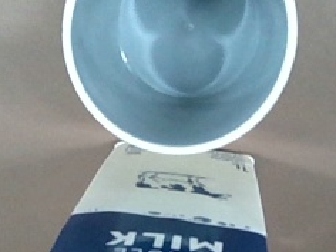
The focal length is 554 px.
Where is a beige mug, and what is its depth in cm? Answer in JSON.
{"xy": [181, 29], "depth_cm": 27.7}
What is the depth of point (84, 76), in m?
0.201
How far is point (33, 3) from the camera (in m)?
0.281
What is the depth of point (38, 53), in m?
0.290
